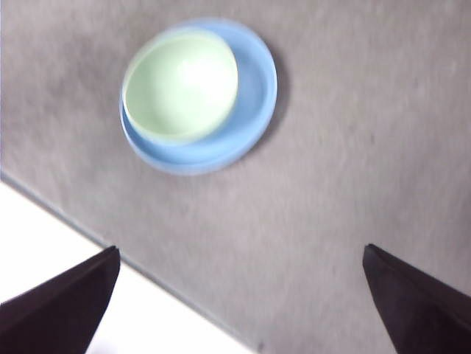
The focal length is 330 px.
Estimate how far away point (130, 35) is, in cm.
48.2
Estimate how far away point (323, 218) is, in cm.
35.6
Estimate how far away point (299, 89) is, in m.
0.400
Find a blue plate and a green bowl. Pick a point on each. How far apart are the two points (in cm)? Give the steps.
Blue plate: pixel (210, 154), depth: about 39.8 cm
Green bowl: pixel (180, 82), depth: about 42.7 cm
Gap across the image: about 10.2 cm
Depth gap = 42.7 - 39.8 = 2.9 cm
Distance = sqrt(gap across the image^2 + depth gap^2) = sqrt(10.2^2 + 2.9^2) = 10.6 cm
